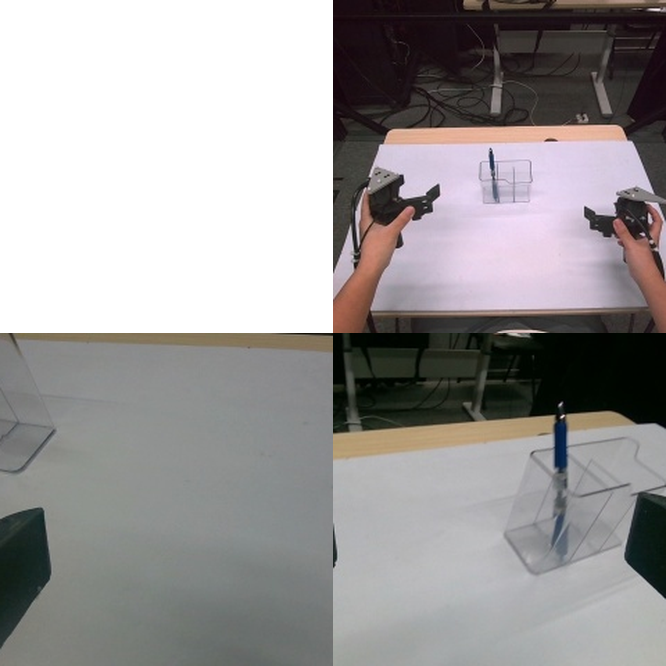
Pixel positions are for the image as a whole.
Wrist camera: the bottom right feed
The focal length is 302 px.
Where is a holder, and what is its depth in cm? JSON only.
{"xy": [596, 520], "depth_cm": 25.9}
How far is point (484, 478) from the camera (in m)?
0.391
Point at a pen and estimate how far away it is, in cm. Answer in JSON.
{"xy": [561, 443], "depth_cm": 25.8}
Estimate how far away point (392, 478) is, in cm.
36.9
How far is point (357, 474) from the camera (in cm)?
36.7
